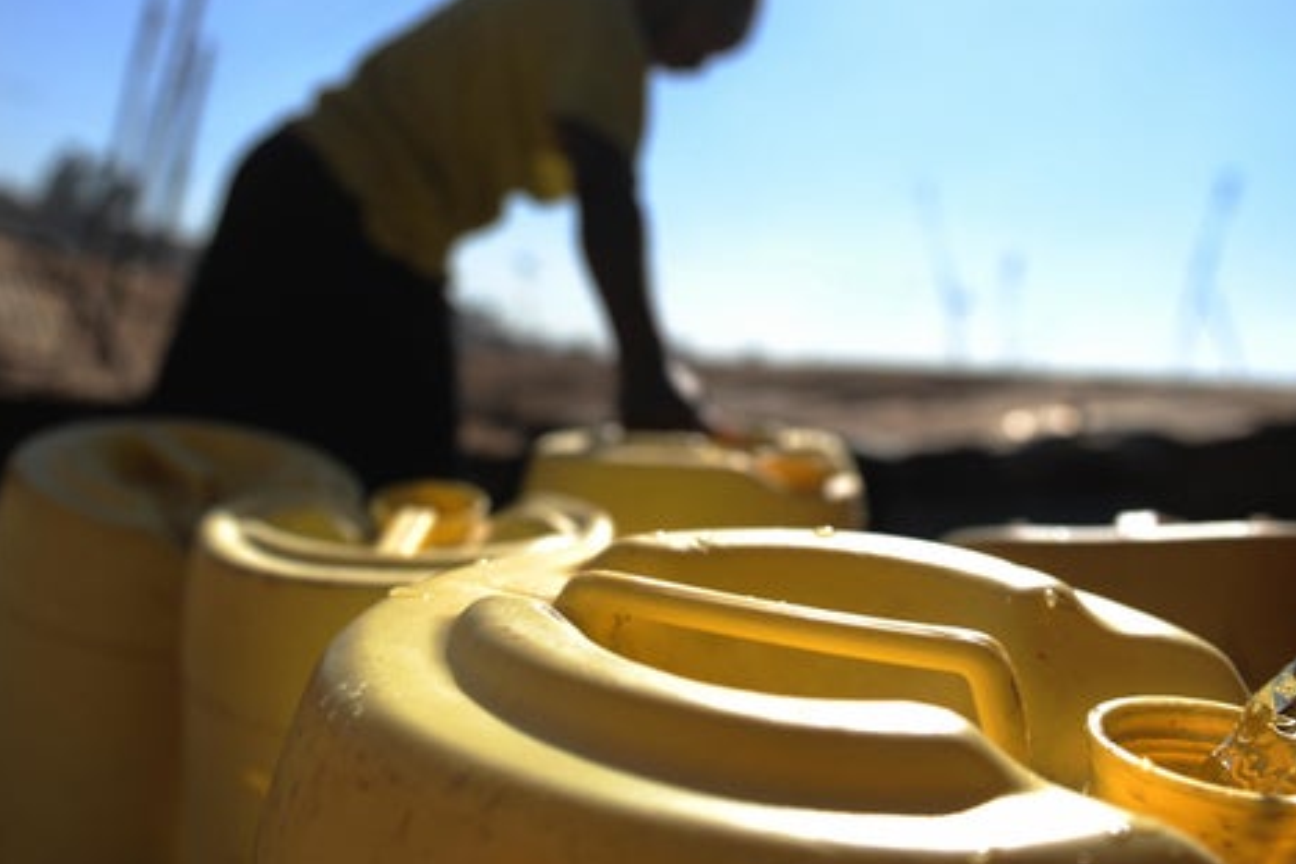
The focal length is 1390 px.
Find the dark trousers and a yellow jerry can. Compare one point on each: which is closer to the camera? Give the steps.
Dark trousers: at (314, 328), depth ~ 180.4 cm
Yellow jerry can: at (95, 674), depth ~ 113.6 cm
Compare the depths: 113.6 < 180.4
Answer: yellow jerry can
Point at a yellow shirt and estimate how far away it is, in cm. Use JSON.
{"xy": [483, 101], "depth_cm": 187.1}
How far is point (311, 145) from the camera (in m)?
1.861
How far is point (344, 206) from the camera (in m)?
1.843
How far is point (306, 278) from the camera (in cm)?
181.4
